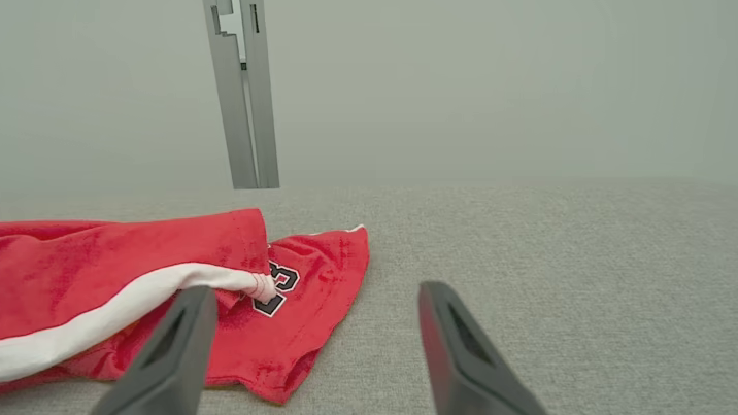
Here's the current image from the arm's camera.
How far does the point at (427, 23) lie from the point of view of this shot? approx. 27.9 inches
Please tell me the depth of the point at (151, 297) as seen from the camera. approx. 9.6 inches
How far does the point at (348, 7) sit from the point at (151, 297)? approx. 21.7 inches
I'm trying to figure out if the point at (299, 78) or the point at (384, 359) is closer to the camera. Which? the point at (384, 359)
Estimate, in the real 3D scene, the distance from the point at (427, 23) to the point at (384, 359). approx. 21.8 inches
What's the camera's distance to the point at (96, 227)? approx. 11.4 inches
